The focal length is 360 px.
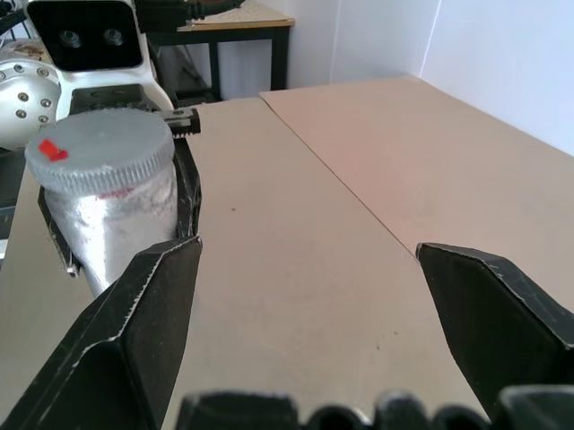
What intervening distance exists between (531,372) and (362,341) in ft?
0.751

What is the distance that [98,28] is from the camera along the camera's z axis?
148 millimetres

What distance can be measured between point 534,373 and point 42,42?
196mm

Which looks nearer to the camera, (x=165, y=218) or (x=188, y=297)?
(x=188, y=297)

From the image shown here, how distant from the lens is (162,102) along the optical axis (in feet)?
0.607

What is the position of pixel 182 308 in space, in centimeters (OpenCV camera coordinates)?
(-2.4, 2.3, 8.6)

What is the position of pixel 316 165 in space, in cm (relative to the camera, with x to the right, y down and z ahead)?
(4.6, -6.9, 48.2)

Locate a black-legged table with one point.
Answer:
(233,26)

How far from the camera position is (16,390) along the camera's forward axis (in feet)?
0.776

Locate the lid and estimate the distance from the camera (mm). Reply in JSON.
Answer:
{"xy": [100, 152], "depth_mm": 109}

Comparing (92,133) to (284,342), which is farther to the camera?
(284,342)

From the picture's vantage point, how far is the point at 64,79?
16.4 centimetres

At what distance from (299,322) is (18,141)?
233 millimetres

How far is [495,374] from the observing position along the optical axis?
72 mm

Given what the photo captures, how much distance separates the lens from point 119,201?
110mm

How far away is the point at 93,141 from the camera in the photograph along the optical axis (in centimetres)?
11.4

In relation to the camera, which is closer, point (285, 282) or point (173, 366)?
point (173, 366)

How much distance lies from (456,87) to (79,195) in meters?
0.766

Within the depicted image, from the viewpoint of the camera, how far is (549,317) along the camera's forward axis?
6.1 cm
